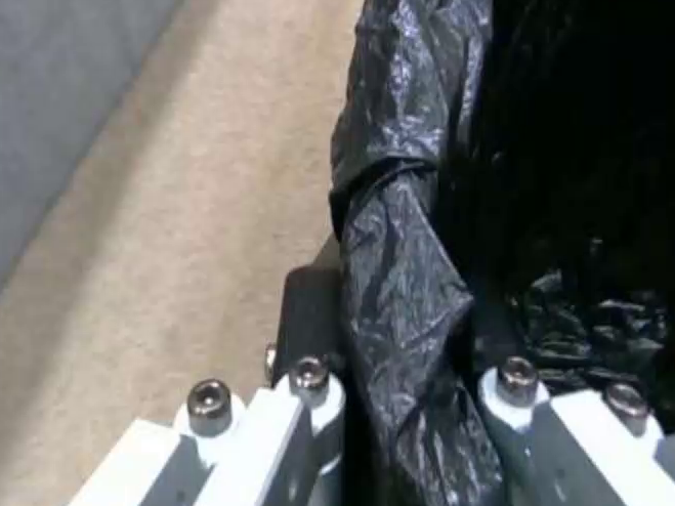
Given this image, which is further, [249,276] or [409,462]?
[249,276]

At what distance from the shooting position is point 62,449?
1.201 ft

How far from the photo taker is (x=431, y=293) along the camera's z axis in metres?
0.102

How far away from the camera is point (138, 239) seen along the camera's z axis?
42.6 centimetres

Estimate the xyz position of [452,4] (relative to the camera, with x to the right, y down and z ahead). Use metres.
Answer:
(0.030, -0.049, 0.131)

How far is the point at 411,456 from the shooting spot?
3.61 inches

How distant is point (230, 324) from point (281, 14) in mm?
252

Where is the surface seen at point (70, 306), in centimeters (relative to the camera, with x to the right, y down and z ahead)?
(-22.1, 3.3, 41.1)

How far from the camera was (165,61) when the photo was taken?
501mm

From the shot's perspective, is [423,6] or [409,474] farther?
[423,6]

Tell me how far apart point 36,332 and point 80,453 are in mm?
94

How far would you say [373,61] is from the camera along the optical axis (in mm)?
124

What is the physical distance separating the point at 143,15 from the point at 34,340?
0.813 ft

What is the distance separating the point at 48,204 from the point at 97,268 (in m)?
0.074

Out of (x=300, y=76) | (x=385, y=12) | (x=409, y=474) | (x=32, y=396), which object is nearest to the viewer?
(x=409, y=474)

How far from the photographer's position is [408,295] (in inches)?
4.06

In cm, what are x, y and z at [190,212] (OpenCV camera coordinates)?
(-12.7, -2.6, 43.0)

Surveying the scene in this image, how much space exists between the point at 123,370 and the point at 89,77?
205 millimetres

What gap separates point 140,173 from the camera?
452 millimetres

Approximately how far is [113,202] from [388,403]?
0.411 meters

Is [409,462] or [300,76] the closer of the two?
[409,462]

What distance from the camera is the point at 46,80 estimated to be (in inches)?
16.11

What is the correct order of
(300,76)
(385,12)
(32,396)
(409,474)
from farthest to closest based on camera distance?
(300,76)
(32,396)
(385,12)
(409,474)
